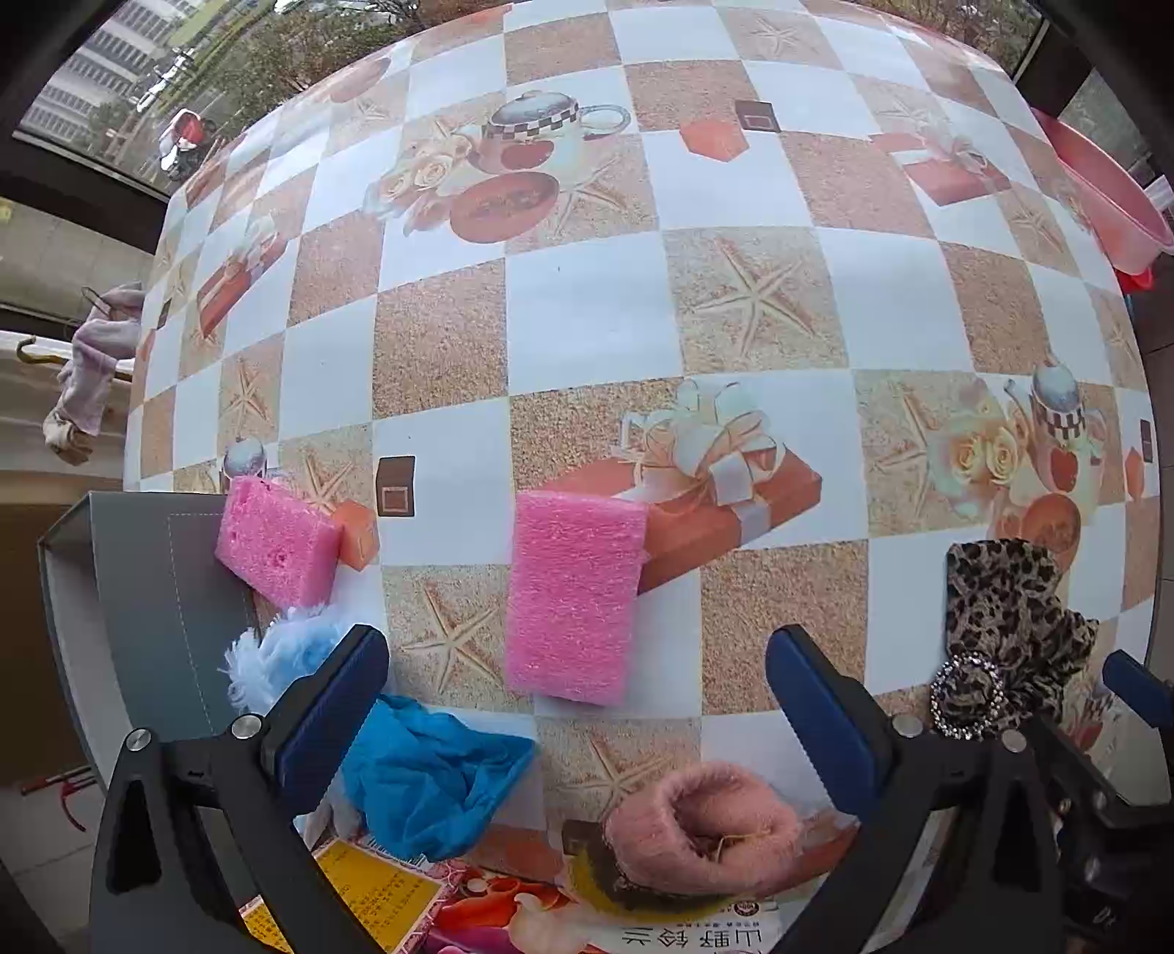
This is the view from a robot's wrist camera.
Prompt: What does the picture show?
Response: Black gripper jaws with blue pads reach over a checked, starfish-patterned tabletop holding sponges, crumpled fabric items and a grey box-like object, with windows behind.

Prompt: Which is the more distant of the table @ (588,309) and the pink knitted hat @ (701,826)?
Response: table

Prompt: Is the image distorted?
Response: Yes, it has strong fisheye distortion that makes straight edges look curved.

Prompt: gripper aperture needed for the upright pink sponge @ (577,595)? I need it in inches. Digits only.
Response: 1.6

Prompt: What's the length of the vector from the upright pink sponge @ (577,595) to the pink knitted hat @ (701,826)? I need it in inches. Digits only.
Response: 3.8

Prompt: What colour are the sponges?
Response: The sponges are pink.

